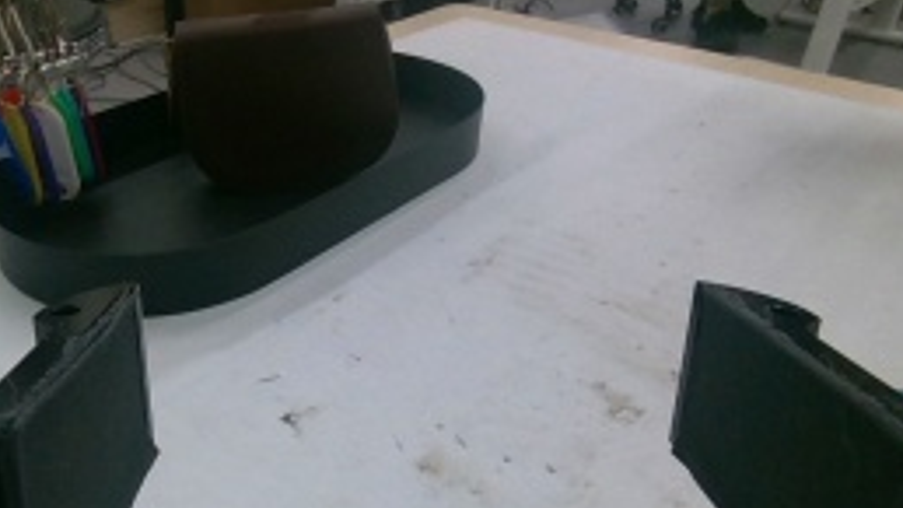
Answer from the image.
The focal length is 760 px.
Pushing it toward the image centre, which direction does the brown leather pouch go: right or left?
Right.
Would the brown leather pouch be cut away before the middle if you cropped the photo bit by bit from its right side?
No.
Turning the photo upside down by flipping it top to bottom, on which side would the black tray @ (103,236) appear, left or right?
Left.
